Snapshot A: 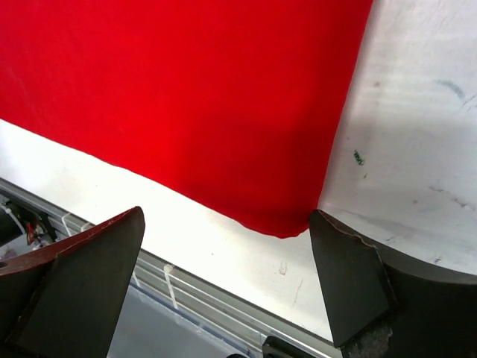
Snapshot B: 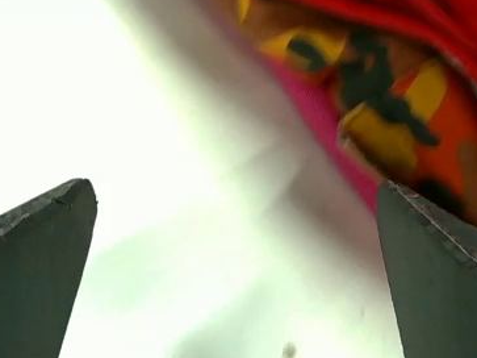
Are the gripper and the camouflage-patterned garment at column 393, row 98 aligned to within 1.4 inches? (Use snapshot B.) no
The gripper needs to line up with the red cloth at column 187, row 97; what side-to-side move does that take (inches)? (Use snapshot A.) left 0.9
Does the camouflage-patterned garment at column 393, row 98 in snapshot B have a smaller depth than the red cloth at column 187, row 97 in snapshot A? no
